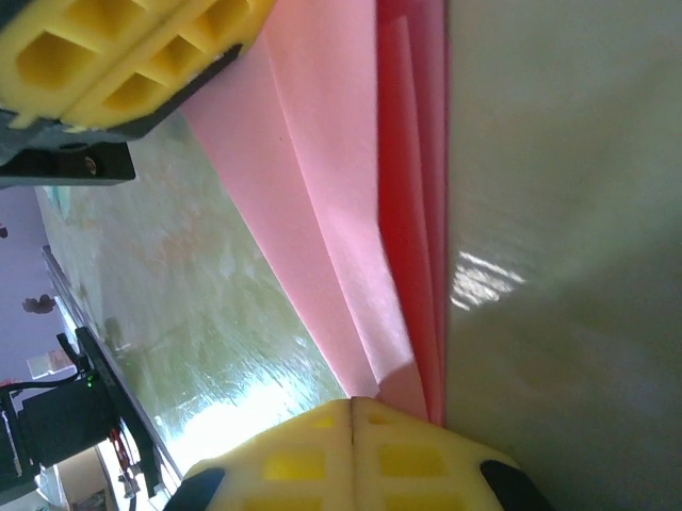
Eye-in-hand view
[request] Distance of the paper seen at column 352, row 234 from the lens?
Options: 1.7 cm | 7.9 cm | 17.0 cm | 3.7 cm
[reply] 7.9 cm
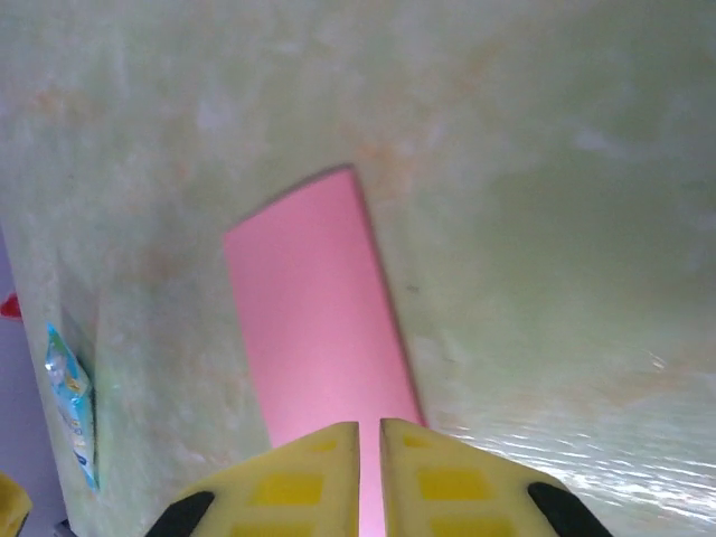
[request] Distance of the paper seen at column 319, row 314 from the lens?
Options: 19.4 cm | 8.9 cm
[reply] 19.4 cm
